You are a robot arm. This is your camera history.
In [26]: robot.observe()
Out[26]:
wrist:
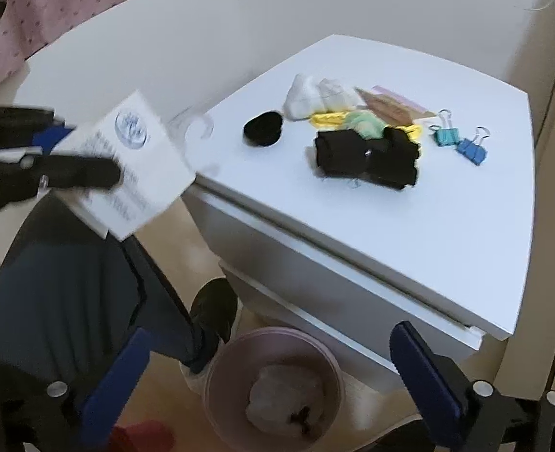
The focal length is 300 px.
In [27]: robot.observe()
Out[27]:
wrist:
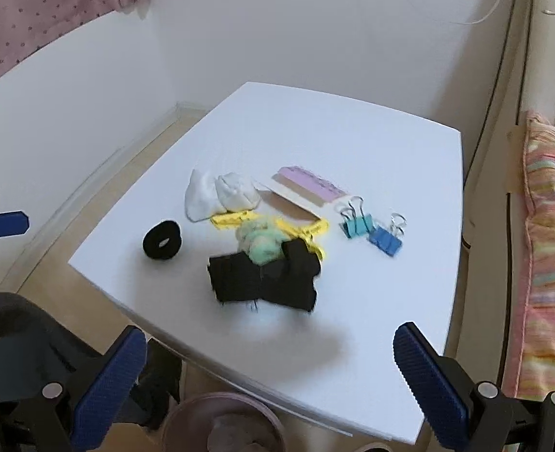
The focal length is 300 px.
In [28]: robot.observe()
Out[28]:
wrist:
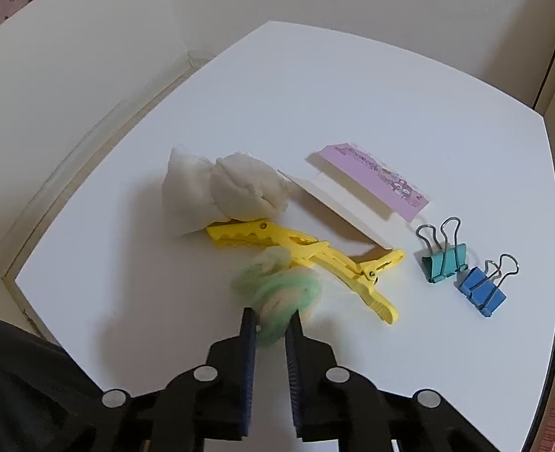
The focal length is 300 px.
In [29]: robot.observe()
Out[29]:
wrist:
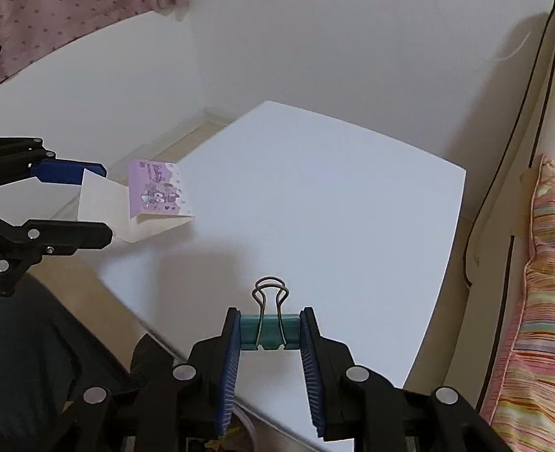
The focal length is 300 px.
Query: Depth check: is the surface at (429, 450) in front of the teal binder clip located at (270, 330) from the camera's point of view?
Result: yes
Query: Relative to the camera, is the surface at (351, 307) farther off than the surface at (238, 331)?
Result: yes
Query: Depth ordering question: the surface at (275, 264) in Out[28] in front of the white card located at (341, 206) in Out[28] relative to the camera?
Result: yes
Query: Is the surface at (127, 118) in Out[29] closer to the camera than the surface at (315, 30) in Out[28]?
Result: no
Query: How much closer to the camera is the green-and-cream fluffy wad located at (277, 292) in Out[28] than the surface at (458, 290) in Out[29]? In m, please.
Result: 0.633 meters
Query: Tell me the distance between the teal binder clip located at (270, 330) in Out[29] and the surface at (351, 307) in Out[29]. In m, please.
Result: around 0.140 meters
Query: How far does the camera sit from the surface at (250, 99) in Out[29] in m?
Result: around 1.197 meters
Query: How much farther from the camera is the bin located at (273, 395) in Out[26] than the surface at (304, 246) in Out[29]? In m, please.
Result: 0.239 meters
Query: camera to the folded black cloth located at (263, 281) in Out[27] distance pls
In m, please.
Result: around 0.201 meters
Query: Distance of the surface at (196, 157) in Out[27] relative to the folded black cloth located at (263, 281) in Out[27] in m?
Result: around 0.202 meters
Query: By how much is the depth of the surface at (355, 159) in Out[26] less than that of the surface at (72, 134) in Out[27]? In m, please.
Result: 0.690 meters
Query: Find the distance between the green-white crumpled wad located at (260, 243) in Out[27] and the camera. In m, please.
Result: around 0.220 meters
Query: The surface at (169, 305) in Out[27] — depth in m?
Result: around 0.223 meters
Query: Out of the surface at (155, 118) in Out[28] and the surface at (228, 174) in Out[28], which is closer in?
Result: the surface at (228, 174) in Out[28]
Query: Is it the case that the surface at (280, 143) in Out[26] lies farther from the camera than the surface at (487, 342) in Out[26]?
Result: no
